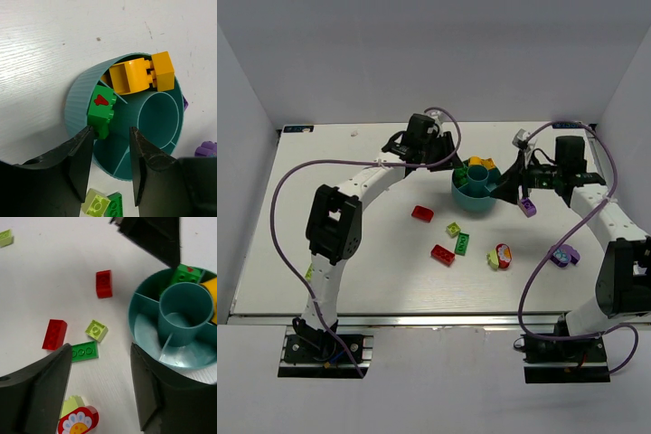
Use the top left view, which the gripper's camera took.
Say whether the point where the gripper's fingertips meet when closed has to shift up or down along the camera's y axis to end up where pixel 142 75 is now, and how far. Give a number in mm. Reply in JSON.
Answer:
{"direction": "up", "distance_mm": 52}

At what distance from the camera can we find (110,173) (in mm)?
187

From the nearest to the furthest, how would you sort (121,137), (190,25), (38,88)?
1. (121,137)
2. (38,88)
3. (190,25)

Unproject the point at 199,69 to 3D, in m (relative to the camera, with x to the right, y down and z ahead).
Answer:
(0.218, -0.093, 0.413)

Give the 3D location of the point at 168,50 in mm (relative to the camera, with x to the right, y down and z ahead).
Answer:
(121, -117, 353)

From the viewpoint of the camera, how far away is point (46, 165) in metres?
0.068

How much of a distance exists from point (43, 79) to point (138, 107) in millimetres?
136

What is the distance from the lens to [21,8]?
0.217 m

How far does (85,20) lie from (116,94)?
0.143 m

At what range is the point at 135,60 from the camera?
0.172 meters

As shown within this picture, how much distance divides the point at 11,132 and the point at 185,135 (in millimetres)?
350

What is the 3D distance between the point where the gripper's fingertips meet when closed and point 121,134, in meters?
0.052

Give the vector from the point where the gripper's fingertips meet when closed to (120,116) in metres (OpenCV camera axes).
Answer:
(0.011, -0.010, 0.041)

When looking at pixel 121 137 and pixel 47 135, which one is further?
pixel 47 135

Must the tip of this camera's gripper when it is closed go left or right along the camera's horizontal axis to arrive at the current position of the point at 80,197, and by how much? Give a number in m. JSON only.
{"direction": "left", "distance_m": 0.018}

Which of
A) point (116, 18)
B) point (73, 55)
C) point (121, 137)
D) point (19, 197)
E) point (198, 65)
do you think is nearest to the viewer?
point (19, 197)

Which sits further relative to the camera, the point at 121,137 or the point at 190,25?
the point at 190,25

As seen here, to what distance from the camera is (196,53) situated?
0.401m

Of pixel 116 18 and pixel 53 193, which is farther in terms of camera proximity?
pixel 116 18

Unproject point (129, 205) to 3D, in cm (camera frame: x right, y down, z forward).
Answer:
(3.9, 18.4, 32.9)

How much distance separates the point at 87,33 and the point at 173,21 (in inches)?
7.86

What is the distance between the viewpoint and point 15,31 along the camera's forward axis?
8.48 inches

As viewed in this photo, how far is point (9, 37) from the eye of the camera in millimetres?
213

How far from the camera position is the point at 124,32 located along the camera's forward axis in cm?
29.4

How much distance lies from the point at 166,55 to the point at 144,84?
0.046 m

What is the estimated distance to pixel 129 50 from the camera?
30.3 cm

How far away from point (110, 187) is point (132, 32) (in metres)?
0.270
